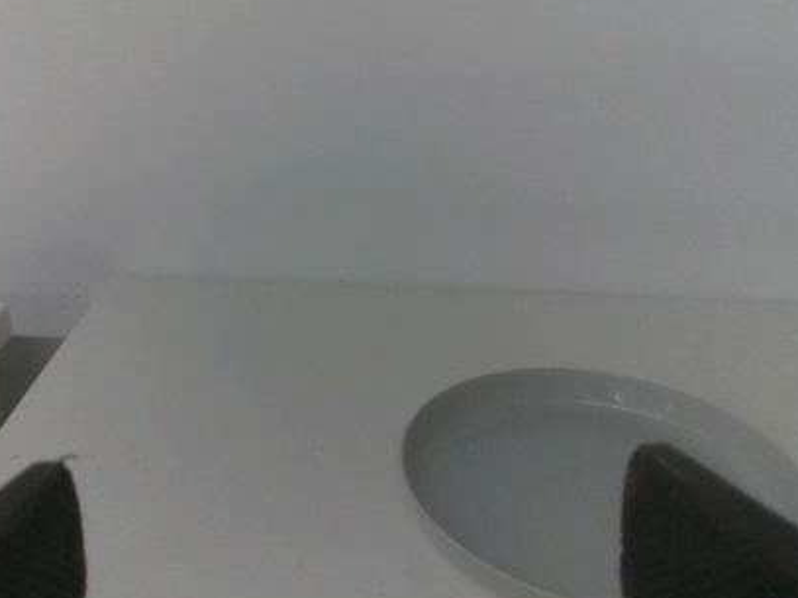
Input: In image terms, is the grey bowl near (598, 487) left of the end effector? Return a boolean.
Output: False
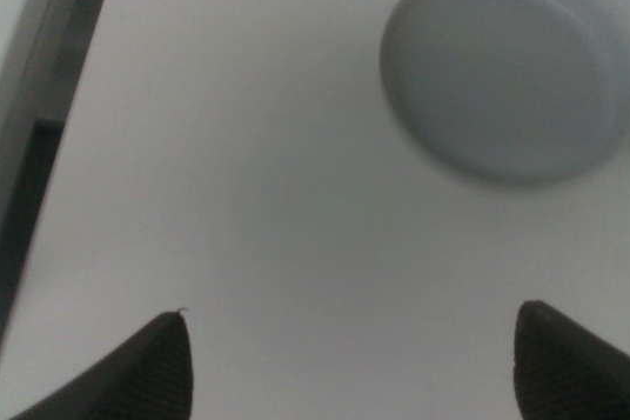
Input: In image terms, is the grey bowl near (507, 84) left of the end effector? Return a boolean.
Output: False
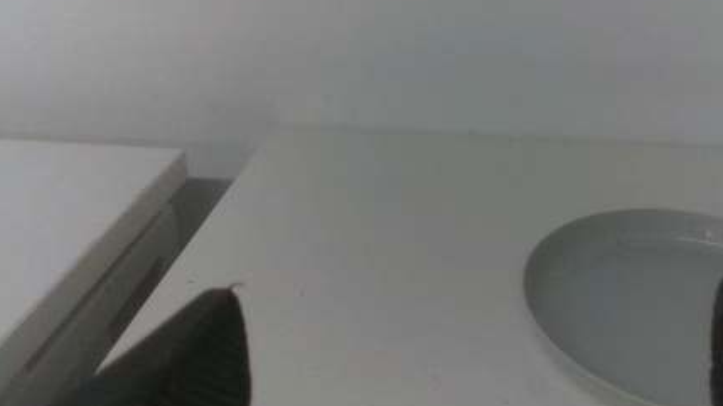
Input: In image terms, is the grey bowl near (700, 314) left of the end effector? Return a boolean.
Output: False
